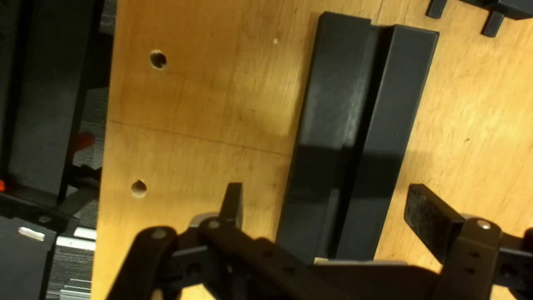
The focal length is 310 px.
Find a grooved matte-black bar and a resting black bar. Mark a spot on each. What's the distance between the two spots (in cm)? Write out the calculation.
Grooved matte-black bar: at (413, 42), depth ≈ 16.6 cm
Resting black bar: at (371, 61), depth ≈ 17.3 cm
Difference across the image ≈ 2.2 cm
Depth difference = 17.3 − 16.6 = 0.7 cm
Distance = √(difference across the image² + depth difference²) = √(2.2² + 0.7²) = 2.3 cm
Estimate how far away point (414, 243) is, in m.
0.21
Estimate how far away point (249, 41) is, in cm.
17.4
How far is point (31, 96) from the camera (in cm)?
25.6
